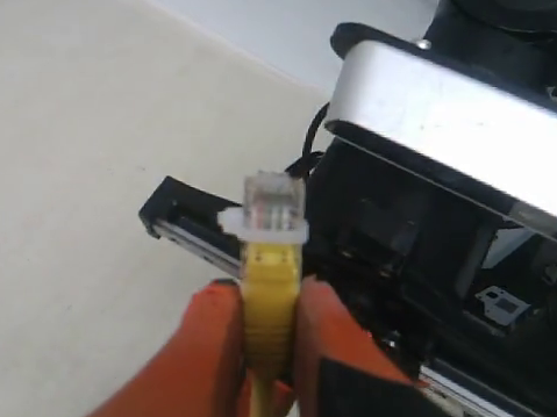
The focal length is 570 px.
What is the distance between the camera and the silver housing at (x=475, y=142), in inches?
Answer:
about 7.0 inches
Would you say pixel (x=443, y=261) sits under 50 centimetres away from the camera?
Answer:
yes
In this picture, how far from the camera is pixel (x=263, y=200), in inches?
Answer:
about 4.5 inches
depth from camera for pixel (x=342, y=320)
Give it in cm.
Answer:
about 9.8 centimetres
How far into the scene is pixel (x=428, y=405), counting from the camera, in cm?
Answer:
about 7.6 centimetres
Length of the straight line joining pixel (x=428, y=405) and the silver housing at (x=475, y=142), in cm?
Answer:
about 11.8 centimetres
